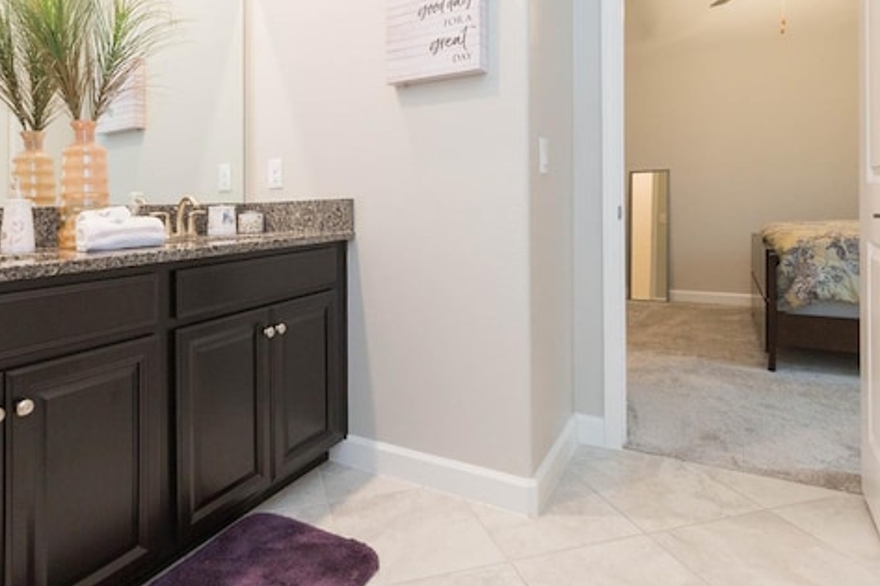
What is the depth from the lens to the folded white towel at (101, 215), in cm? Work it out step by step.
Edge pixels: (77, 215), (133, 214)
Physical size across the view ≈ 14.8 cm
Apparent size = √((133 - 77)² + (215 - 214)²) = 56 px
Focal length ≈ 550 px
Distance from the camera = focal length × physical size / apparent size = 550 × 14.8 / 56 = 145.4 cm
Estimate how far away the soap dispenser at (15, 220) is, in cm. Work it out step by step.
Edge pixels: (12, 174), (10, 256)
Physical size across the view ≈ 21.4 cm
Apparent size = √((12 - 10)² + (256 - 174)²) = 82 px
Distance from the camera = focal length × physical size / apparent size = 550 × 21.4 / 82 = 143.5 cm
